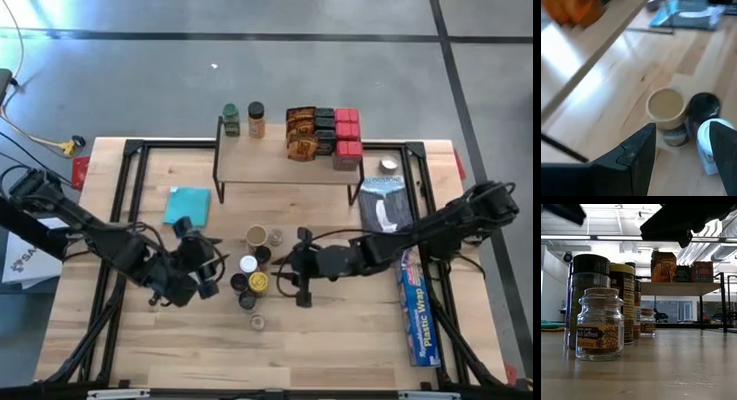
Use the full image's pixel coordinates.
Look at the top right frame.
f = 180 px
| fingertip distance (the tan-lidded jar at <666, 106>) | 5 inches |
